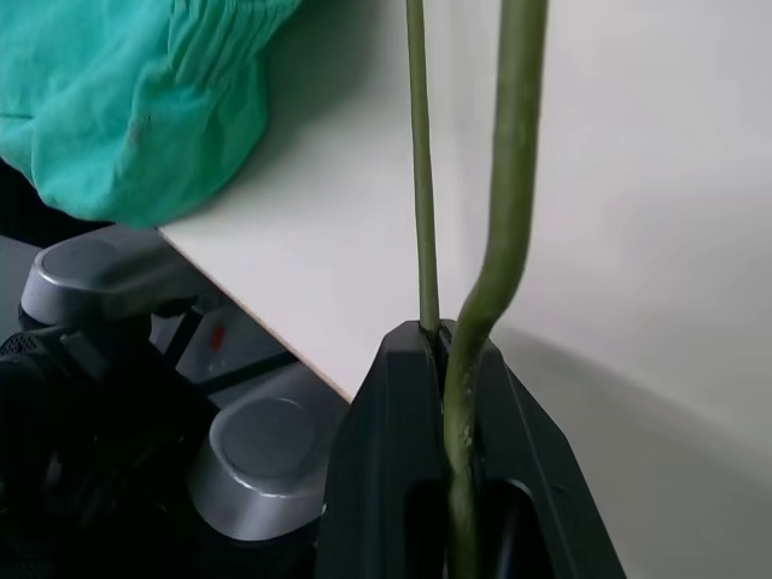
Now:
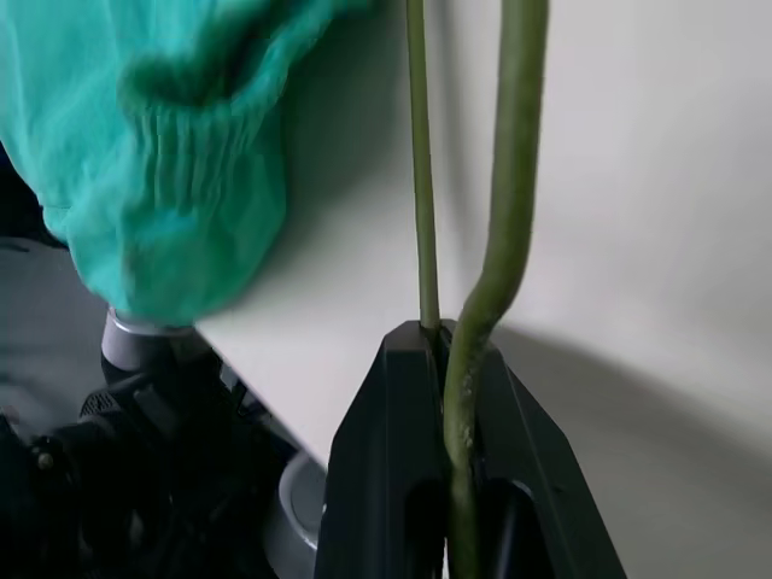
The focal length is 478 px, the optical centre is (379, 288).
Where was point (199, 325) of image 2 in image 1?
[168, 235]
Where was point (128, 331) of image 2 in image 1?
[55, 282]
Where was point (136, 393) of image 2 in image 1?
[63, 338]
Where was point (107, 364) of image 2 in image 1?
[26, 317]
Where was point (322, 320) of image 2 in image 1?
[291, 221]
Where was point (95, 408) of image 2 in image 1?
[16, 350]
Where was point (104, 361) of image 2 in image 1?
[22, 314]
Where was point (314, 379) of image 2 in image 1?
[278, 272]
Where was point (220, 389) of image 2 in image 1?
[149, 346]
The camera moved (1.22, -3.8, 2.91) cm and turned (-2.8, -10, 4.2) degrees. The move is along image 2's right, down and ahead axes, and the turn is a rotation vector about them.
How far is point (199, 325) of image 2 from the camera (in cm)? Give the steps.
Match in image 1: (168, 235)
Lens distortion: small
With the camera's turn undone = (168, 235) rotated by (2.8, 10, -4.2) degrees = (257, 227)
Disparity in y = 227 − 325 = -98 px
Pixels from centre = 227 − 288 = -61 px
Depth = (focal length × move down − pixels from centre × move ahead) ÷ disparity = (478 × (-3.8) − (-61) × 2.91) ÷ (-98) = (-1816.4 − (-177.51)) ÷ (-98) = -1638.89 ÷ (-98) = 16.7 cm
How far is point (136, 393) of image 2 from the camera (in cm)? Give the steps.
Match in image 1: (63, 338)
Lens distortion: small
With the camera's turn undone = (63, 338) rotated by (2.8, 10, -4.2) degrees = (176, 329)
Disparity in y = 329 − 393 = -64 px
Pixels from centre = 329 − 288 = 41 px
Depth = (focal length × move down − pixels from centre × move ahead) ÷ disparity = (478 × (-3.8) − 41 × 2.91) ÷ (-64) = (-1816.4 − 119.31) ÷ (-64) = -1935.71 ÷ (-64) = 30.2 cm
